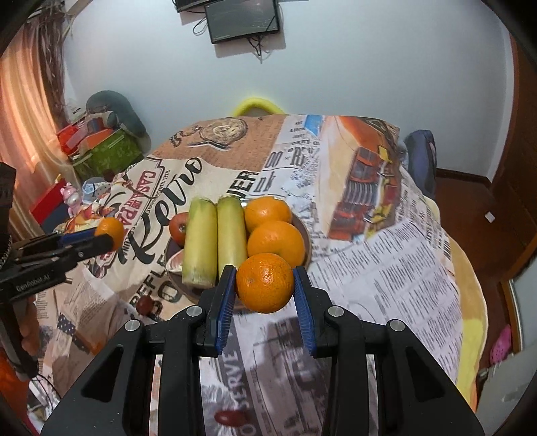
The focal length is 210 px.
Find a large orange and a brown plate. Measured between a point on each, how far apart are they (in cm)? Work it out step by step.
Large orange: pixel (265, 283), depth: about 10.3 cm
Brown plate: pixel (193, 292), depth: about 21.4 cm
Difference across the image: about 9.2 cm
Depth difference = 21.4 - 10.3 = 11.1 cm
Distance = sqrt(difference across the image^2 + depth difference^2) = sqrt(9.2^2 + 11.1^2) = 14.4 cm
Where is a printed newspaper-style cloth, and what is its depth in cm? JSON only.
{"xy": [385, 259], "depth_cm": 22.7}
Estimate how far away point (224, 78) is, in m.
1.034
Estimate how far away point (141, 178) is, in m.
0.431
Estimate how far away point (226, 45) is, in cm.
87.6
